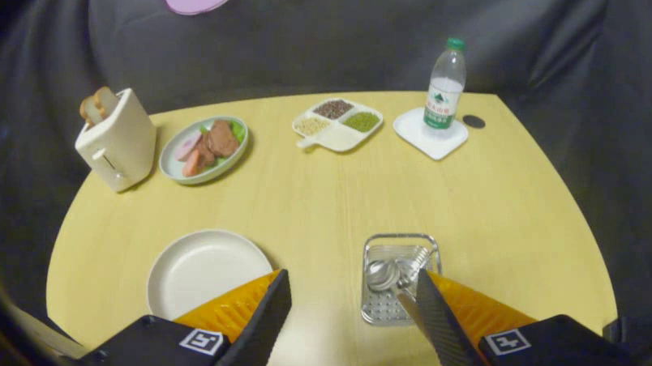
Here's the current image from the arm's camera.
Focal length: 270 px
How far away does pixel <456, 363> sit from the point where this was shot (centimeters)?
It's about 6.4 cm away.
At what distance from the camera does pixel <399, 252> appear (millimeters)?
It's about 325 mm away.
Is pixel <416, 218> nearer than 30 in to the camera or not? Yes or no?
Yes
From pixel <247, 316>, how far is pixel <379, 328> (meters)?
Close to 0.254 m.
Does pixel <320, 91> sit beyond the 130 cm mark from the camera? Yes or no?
No
